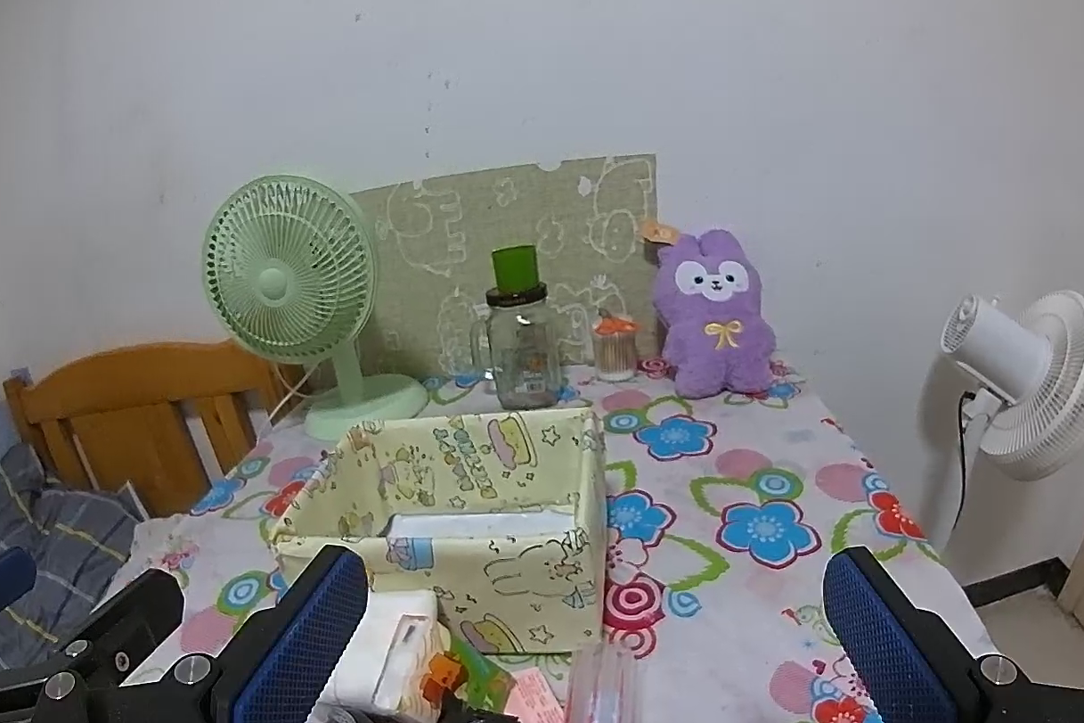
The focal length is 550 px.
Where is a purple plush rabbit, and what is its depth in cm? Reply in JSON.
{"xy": [721, 344], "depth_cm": 61.6}
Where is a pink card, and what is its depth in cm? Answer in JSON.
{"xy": [533, 702], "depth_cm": 27.0}
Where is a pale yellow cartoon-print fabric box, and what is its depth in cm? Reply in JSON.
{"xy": [533, 594], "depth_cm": 28.4}
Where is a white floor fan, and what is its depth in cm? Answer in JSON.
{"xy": [1047, 368], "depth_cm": 56.3}
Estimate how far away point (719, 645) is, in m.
0.305
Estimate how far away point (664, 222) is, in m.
0.706
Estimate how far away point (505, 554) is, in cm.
27.1
